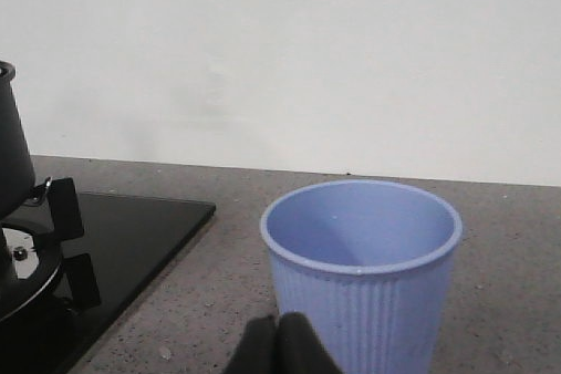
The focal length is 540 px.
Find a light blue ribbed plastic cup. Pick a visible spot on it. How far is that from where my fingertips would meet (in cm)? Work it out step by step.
Where the fingertips would meet: pixel (283, 355), depth ≈ 11.7 cm
Light blue ribbed plastic cup: pixel (361, 248), depth ≈ 26.9 cm
Ahead = object depth - fingertip depth = 26.9 - 11.7 = 15.2 cm
Right of the fingertips ≈ 3.9 cm
Down from the fingertips ≈ -1.2 cm
Total distance = sqrt(ahead^2 + right^2 + down^2) = sqrt(15.2^2 + 3.9^2 + (-1.2)^2) = 15.7 cm
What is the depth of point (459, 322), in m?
0.327
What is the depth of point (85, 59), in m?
0.582
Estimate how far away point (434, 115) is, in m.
0.499
